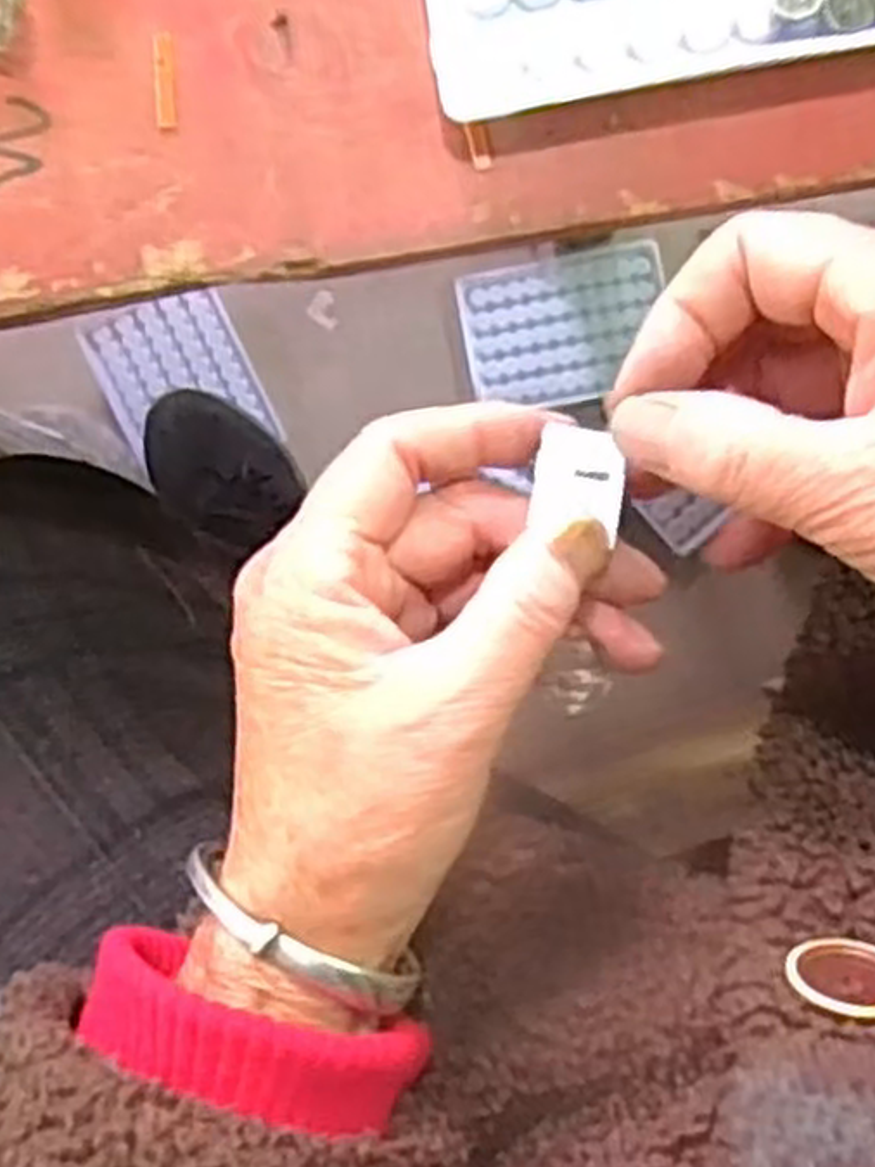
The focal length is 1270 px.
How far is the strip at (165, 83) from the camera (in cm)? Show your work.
Edge pixels: (161, 33), (167, 132)
Physical size ≈ 2.3 cm
Size in pixels = sqrt((167 - 161)^2 + (132 - 33)^2) = 99 px
Depth = focal length * physical size / size in pixels = 1270 * 2.3 / 99 = 29.5 cm
